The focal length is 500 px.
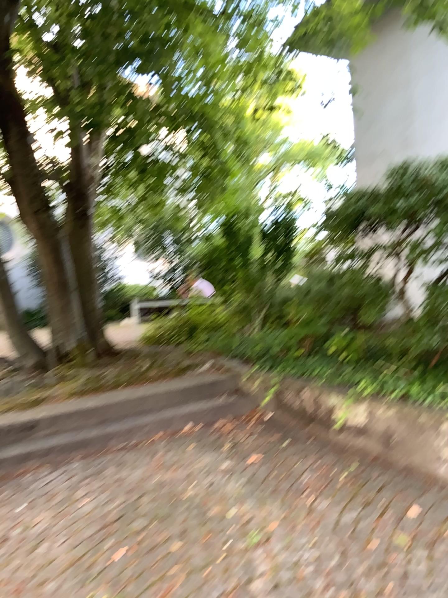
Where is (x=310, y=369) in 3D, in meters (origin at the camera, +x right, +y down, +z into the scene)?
(0.73, 0.64, 4.13)

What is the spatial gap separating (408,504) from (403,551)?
41cm

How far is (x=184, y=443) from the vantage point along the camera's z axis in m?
3.59

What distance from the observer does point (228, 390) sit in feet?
15.2

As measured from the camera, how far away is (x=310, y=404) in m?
4.16

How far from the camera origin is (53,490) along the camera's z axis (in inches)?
119

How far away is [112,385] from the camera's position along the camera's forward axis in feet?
15.1

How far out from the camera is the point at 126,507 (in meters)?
2.73

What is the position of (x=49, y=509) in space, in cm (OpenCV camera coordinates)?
(-98, 122, 279)

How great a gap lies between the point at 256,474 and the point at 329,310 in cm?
209

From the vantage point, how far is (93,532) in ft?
8.18

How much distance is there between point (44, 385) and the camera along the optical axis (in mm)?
4660

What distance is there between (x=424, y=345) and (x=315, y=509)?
1.38 metres

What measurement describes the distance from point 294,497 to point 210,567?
27.2 inches

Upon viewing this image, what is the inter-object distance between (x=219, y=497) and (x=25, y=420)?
1899 mm

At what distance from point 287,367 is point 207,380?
795 mm

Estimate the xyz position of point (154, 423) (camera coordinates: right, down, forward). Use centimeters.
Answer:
(-56, 105, 401)

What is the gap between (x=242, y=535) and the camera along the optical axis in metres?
2.32
